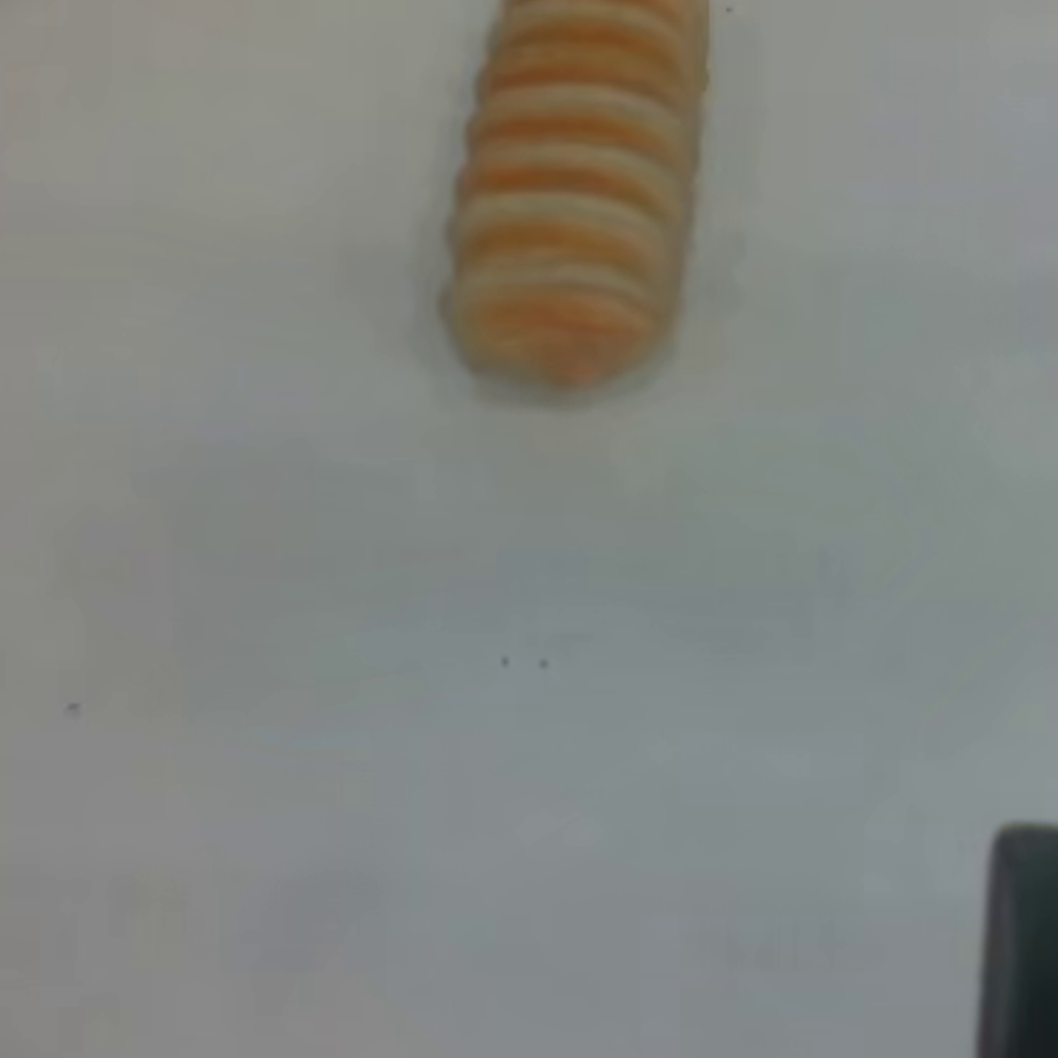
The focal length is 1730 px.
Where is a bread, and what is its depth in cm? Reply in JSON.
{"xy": [579, 150], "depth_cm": 46.2}
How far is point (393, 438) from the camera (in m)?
0.475
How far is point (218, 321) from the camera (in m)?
0.490
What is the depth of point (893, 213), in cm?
50.9
